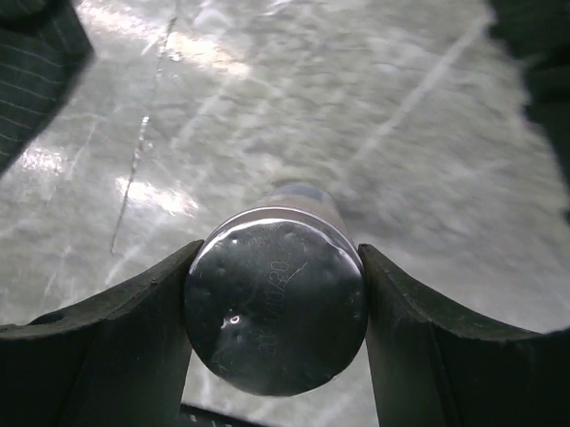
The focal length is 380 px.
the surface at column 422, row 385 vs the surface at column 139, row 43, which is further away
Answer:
the surface at column 139, row 43
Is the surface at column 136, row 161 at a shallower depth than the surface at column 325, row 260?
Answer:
nope
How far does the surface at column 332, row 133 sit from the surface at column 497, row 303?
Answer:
191 mm
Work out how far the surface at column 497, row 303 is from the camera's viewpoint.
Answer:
299 mm
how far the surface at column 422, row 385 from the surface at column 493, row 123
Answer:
251 mm
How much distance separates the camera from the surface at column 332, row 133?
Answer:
267 mm
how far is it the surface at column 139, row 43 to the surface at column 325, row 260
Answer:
213 mm
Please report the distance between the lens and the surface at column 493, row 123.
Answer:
267 mm
